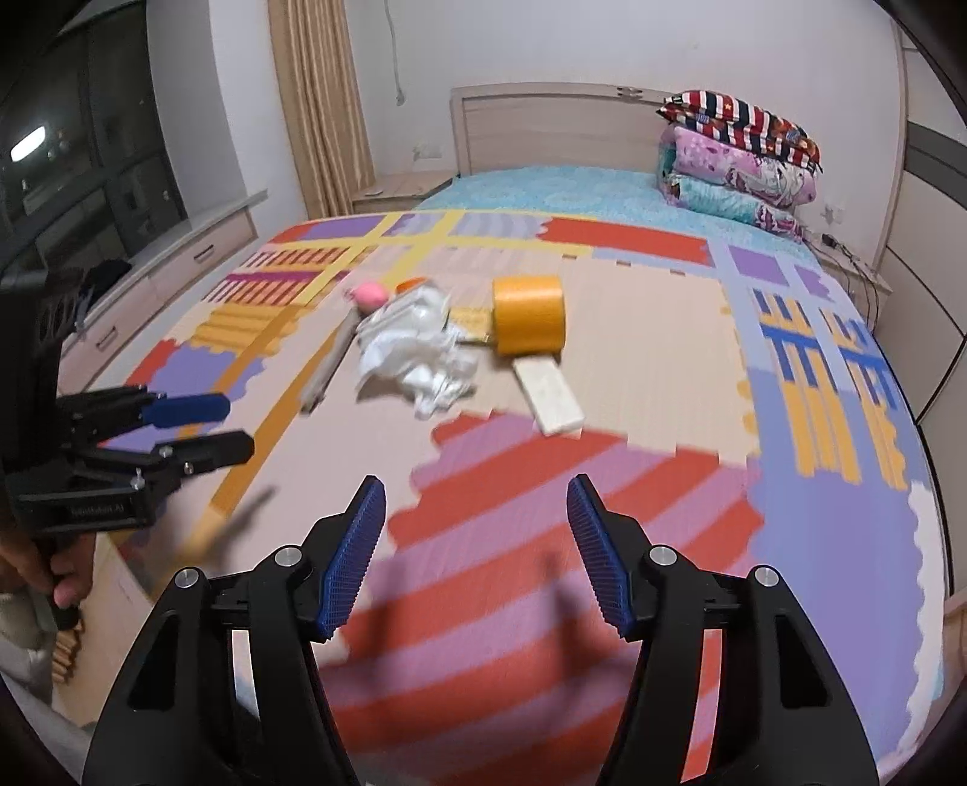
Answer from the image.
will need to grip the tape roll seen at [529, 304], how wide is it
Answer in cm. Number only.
4.0

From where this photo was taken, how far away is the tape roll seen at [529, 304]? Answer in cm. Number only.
20.5

